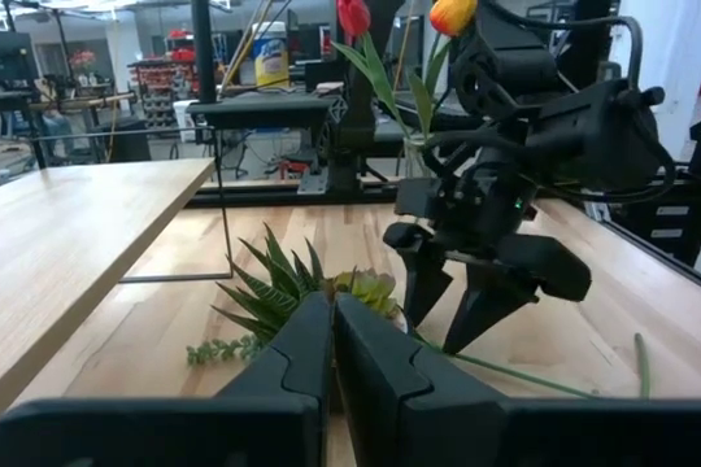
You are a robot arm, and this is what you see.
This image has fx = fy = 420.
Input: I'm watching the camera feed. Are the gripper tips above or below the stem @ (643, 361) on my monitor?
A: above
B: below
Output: A
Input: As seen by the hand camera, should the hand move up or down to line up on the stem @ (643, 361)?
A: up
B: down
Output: B
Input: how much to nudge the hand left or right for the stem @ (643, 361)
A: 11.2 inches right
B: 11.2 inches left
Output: A
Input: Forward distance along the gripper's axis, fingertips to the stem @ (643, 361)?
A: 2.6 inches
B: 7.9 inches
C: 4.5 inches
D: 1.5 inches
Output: B
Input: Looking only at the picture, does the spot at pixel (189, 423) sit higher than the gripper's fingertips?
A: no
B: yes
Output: A
